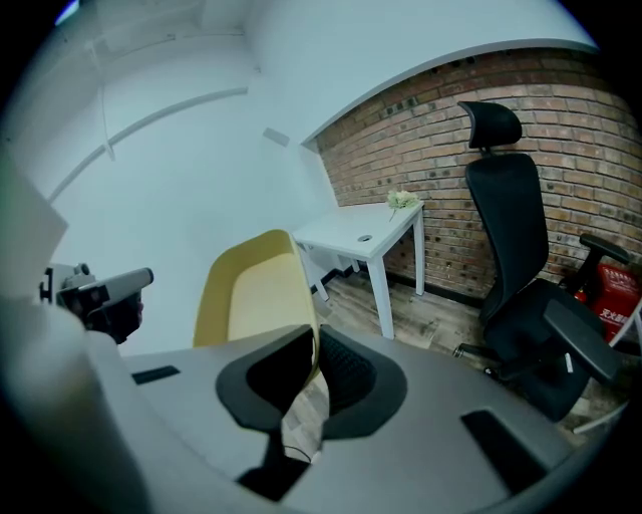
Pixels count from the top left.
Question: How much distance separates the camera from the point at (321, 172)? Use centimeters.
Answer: About 126.8 cm.

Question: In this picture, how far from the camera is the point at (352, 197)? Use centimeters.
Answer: About 122.7 cm.

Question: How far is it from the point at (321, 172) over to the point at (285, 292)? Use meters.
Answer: About 1.355 m.

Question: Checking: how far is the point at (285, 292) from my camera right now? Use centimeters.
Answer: About 16.2 cm.

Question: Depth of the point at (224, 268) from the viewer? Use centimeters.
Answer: About 17.9 cm.

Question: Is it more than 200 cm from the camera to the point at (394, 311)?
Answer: No.

